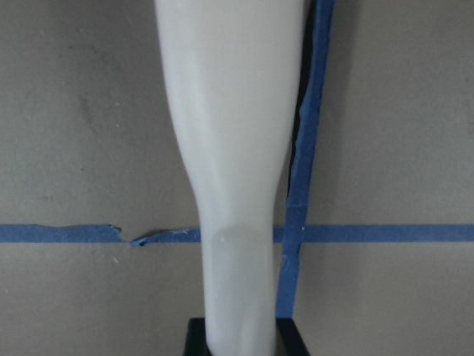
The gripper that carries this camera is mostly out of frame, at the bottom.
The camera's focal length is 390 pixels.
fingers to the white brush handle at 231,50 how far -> The white brush handle at 231,50 lies roughly 11.3 cm from the fingertips.
